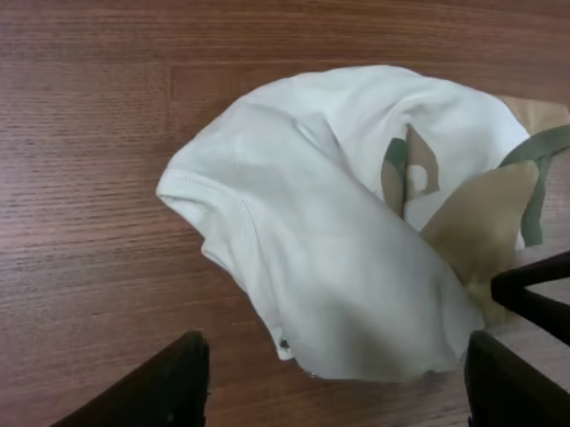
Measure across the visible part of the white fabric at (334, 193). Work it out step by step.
True span: about 17.5 cm
Endpoints: (295, 357), (365, 68)
Span in pixels = sqrt((365 - 295)^2 + (357 - 68)^2) = 297 px
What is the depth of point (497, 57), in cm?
29.9
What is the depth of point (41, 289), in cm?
20.9
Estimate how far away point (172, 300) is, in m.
0.227
